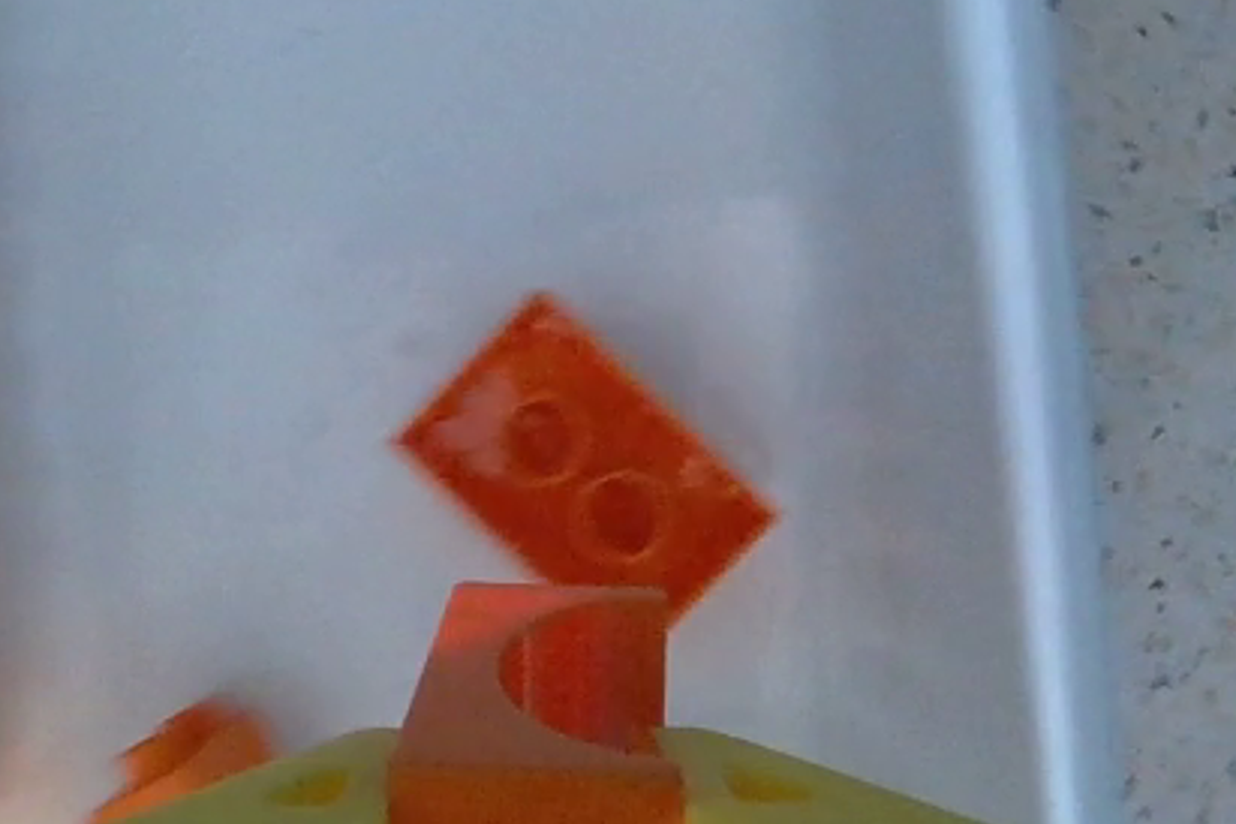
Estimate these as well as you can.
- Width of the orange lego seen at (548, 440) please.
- Approximately 1.2in.
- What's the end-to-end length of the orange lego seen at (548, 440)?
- Approximately 1.8in.
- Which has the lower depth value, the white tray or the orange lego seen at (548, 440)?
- The orange lego.
